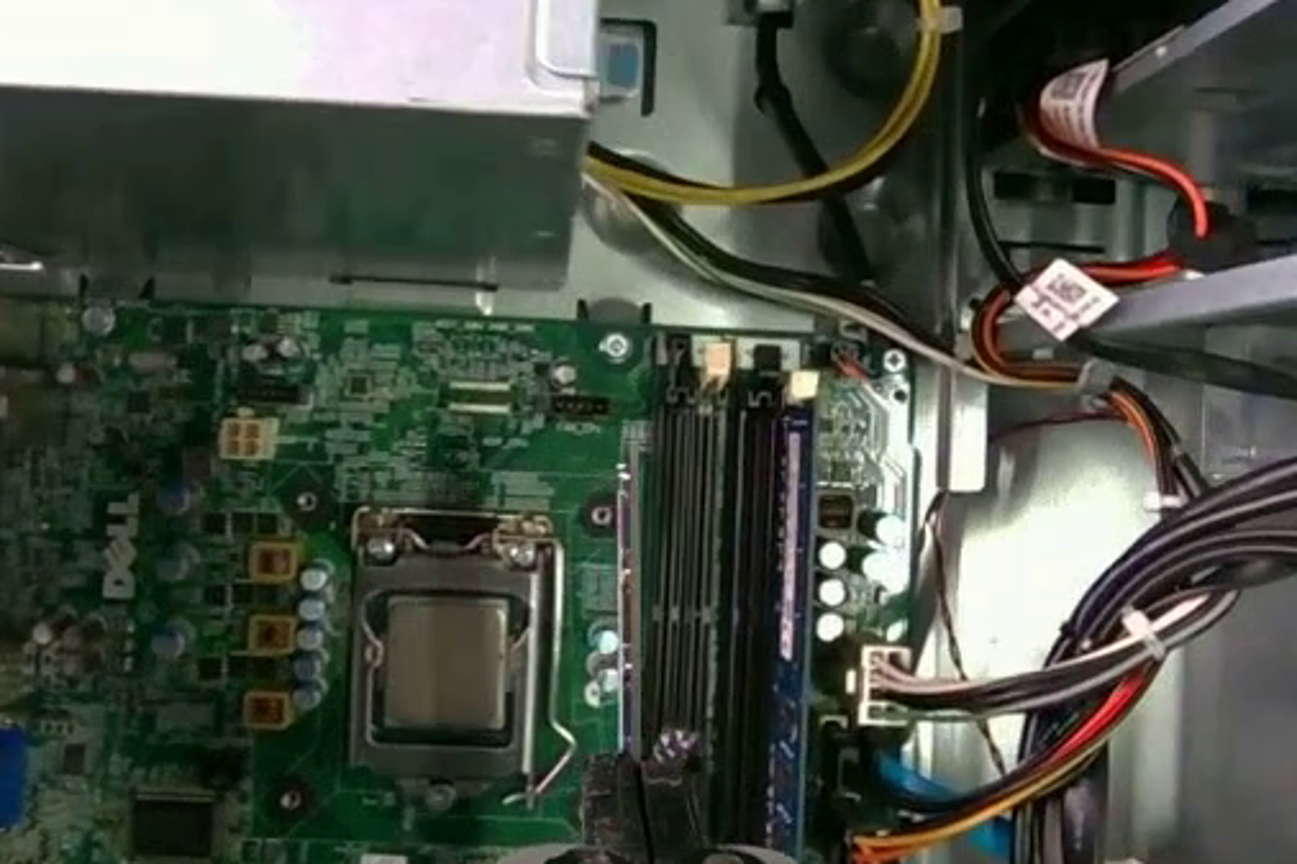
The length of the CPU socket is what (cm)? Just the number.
6.6
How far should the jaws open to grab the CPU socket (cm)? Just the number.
4.5
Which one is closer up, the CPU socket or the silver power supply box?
silver power supply box
